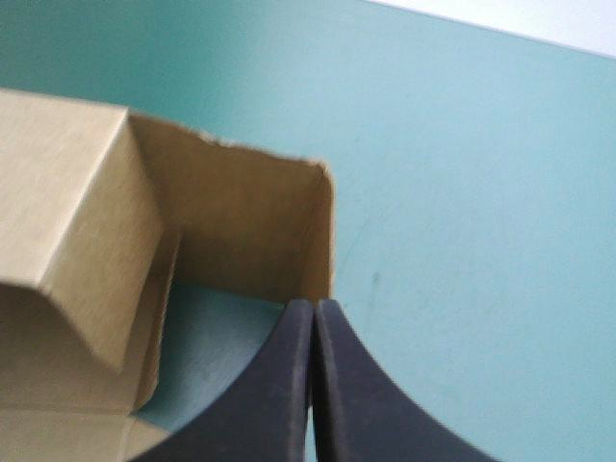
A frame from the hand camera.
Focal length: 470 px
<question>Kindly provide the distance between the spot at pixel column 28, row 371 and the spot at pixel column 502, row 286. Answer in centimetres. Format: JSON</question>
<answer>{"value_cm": 37.1}</answer>
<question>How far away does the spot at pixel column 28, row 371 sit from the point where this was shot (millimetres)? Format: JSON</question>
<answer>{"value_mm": 323}</answer>
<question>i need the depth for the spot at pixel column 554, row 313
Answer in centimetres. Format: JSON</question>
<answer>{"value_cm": 40.8}</answer>
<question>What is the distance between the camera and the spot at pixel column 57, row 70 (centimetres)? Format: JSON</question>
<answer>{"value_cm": 47.2}</answer>
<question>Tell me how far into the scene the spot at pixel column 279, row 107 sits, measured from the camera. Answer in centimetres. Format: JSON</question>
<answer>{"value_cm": 48.0}</answer>
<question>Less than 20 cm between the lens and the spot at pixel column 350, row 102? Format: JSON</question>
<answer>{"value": false}</answer>
